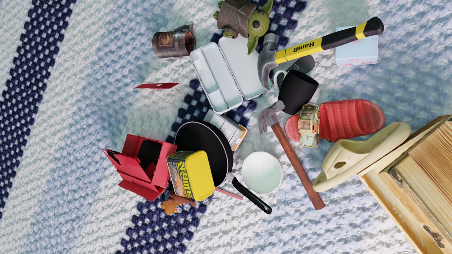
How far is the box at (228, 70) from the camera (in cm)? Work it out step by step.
Opposite edges: (209, 42), (237, 107)
Real span ≈ 20.1 cm
Span in the image = sqrt((237 - 209)^2 + (107 - 42)^2) = 71 px
Focal length ≈ 320 px
Distance from the camera = focal length * real span / span in the image = 320 * 20.1 / 71 = 90.6 cm
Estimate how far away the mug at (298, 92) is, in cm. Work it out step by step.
Opposite edges: (306, 74), (284, 112)
Real span ≈ 11.6 cm
Span in the image = sqrt((306 - 284)^2 + (112 - 74)^2) = 44 px
Distance from the camera = focal length * real span / span in the image = 320 * 11.6 / 44 = 84.4 cm
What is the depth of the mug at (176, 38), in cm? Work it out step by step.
Opposite edges: (152, 44), (195, 39)
Real span ≈ 13.3 cm
Span in the image = sqrt((195 - 152)^2 + (44 - 39)^2) = 43 px
Distance from the camera = focal length * real span / span in the image = 320 * 13.3 / 43 = 99.0 cm
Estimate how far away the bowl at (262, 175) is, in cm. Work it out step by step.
Opposite edges: (262, 151), (262, 193)
Real span ≈ 11.6 cm
Span in the image = 193 - 151 = 42 px
Distance from the camera = focal length * real span / span in the image = 320 * 11.6 / 42 = 88.4 cm
